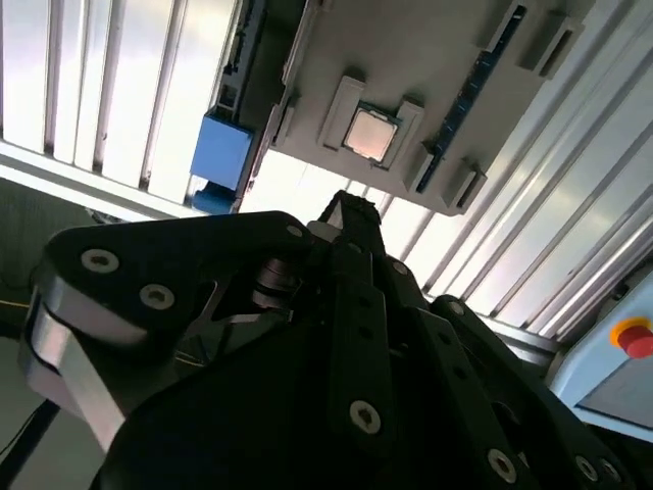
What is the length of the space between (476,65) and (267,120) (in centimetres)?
19.0

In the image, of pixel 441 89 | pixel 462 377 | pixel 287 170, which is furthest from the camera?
pixel 287 170

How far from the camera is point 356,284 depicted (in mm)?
99

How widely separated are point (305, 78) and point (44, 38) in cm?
19.3

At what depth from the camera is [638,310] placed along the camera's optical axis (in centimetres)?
36.1

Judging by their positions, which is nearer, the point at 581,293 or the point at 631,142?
the point at 631,142

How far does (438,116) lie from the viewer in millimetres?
304

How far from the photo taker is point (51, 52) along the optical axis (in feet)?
0.978

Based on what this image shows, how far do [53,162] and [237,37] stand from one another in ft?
0.900

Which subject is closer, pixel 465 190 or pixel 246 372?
pixel 246 372

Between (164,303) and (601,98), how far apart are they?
35.3cm

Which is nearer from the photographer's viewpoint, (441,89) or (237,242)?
(237,242)

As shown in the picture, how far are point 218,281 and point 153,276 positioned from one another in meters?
0.021

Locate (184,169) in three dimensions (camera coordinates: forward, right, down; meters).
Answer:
(0.343, -0.119, -0.062)

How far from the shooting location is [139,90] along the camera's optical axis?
1.014 feet

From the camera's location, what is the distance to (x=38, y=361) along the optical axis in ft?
0.261

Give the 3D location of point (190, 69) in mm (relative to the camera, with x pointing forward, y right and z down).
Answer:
(300, -100, -129)

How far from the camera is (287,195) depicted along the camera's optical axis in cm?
35.3

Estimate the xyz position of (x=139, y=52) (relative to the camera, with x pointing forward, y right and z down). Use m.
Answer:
(0.295, -0.136, -0.140)

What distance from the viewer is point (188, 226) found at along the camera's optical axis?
94mm

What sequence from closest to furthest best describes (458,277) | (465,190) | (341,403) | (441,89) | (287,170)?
1. (341,403)
2. (441,89)
3. (465,190)
4. (287,170)
5. (458,277)

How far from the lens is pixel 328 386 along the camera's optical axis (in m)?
0.068

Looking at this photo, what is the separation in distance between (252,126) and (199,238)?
0.085m
